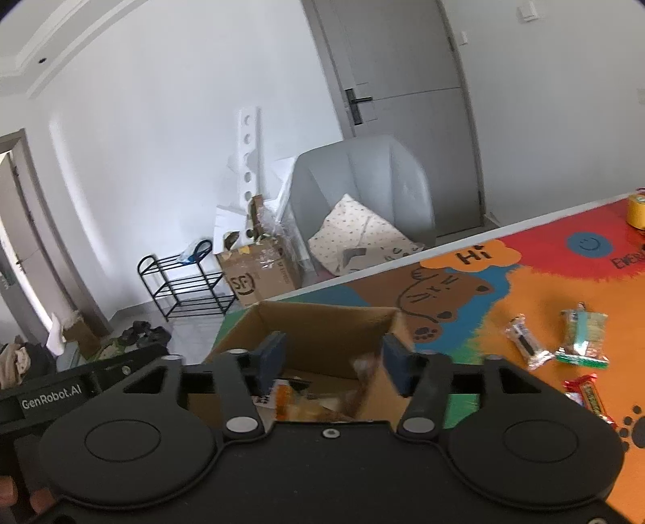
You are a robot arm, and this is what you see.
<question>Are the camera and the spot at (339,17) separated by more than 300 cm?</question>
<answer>No</answer>
